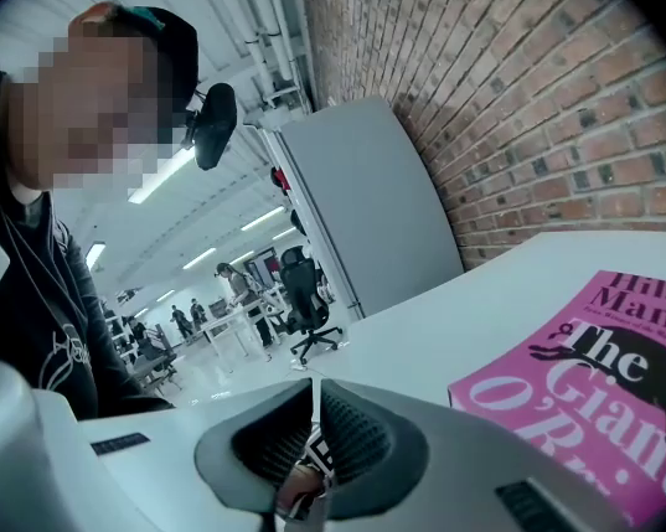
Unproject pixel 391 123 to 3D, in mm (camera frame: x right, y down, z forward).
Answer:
(279, -663, 756)

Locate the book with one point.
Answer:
[610, 351]

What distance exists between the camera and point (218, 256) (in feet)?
11.59

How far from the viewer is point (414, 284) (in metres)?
0.81

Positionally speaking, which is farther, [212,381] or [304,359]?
[212,381]

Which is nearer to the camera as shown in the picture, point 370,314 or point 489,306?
point 489,306

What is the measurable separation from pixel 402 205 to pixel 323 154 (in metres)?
0.40

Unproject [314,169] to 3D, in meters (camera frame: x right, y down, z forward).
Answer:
(-0.073, -0.413, 0.754)

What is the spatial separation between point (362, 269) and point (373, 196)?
0.31 metres

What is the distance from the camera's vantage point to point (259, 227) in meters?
3.61

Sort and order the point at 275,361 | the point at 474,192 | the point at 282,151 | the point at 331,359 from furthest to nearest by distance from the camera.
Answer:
the point at 275,361, the point at 331,359, the point at 282,151, the point at 474,192

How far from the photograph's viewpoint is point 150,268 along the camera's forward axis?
10.608 ft

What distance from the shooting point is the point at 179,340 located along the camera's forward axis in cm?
345.7

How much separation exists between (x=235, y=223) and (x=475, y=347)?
4.05 meters

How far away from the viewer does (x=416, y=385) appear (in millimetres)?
181

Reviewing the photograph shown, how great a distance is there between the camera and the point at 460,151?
1.976 ft

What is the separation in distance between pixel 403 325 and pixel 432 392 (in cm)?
16.5

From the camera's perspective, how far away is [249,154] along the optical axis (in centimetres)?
269.8
